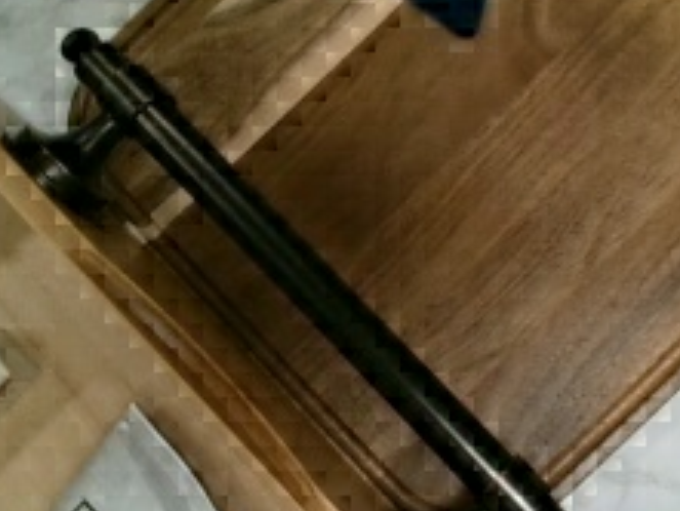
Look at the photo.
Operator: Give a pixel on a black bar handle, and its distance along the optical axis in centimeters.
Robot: (321,306), 37.7 cm
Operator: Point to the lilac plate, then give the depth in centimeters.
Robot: I can't spot any lilac plate.
